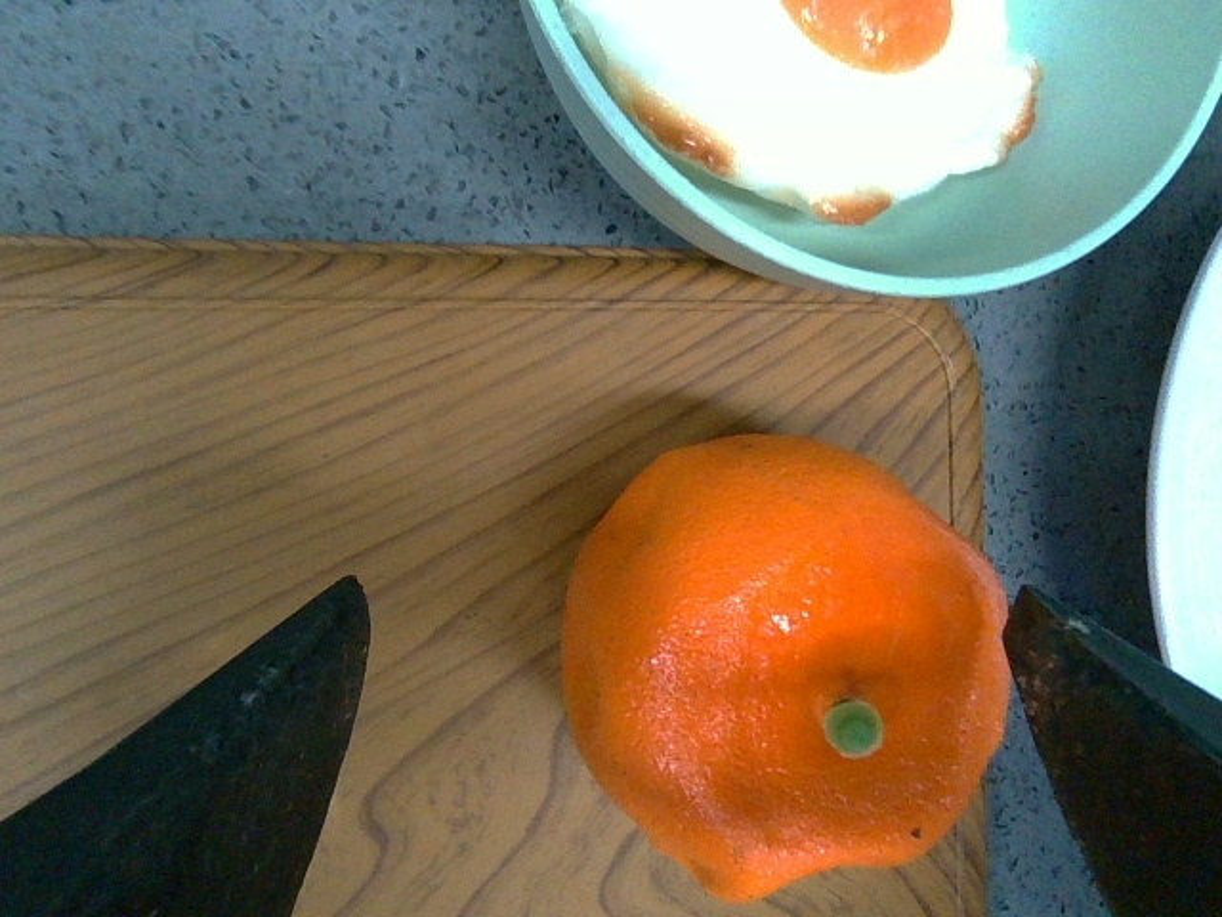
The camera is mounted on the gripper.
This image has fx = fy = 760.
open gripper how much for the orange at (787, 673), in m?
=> 0.068 metres.
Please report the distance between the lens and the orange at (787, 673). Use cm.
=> 10.1 centimetres.
